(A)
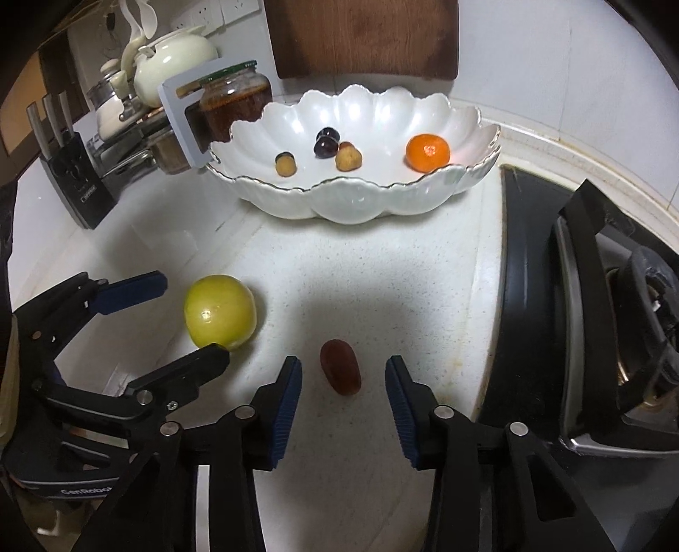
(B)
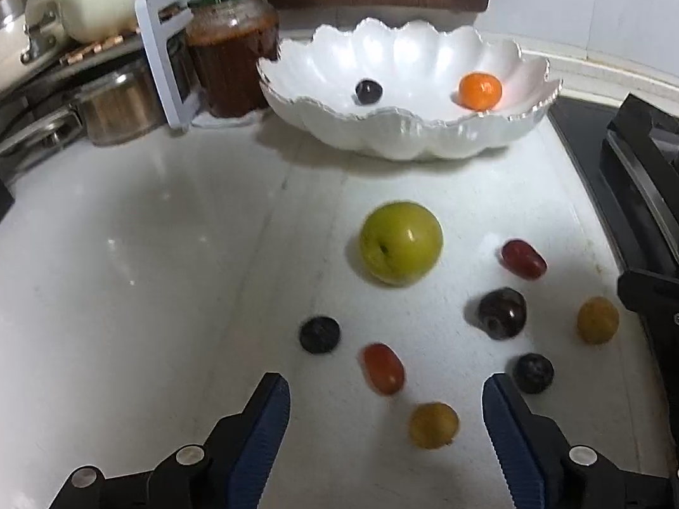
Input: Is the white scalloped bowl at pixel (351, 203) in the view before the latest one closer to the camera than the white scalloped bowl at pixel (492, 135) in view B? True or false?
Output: true
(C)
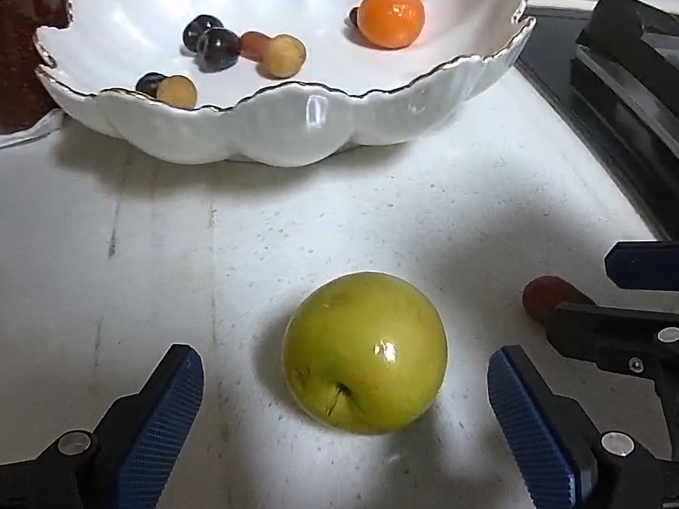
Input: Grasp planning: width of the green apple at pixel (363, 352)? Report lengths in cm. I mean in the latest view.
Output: 4.6 cm
